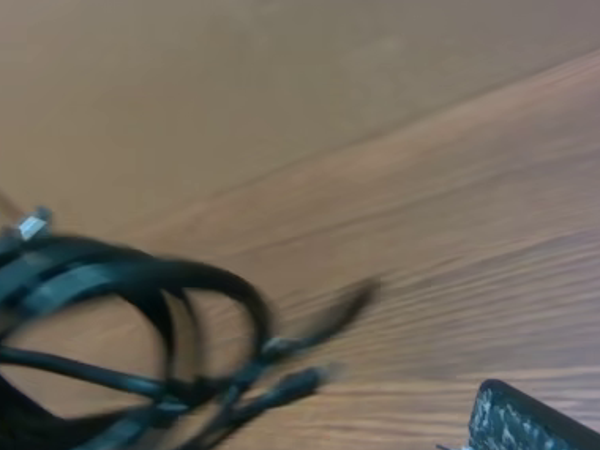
1. For this photo, is the surface at (599,226) or the surface at (487,127) closer to the camera?
the surface at (599,226)
2. Estimate how far from the lens the surface at (365,116) is. [centimetres] Roughly is fine.
70 centimetres
3. Compare the surface at (313,223) with the surface at (490,291): which one is closer to the camera?
the surface at (490,291)
4. Which has the lower depth value, the surface at (313,89) or the surface at (460,155)?
the surface at (460,155)
5. Give the 3D distance separating the surface at (490,291) and the surface at (460,155). [centimetres] Roughly is fine.
19 centimetres
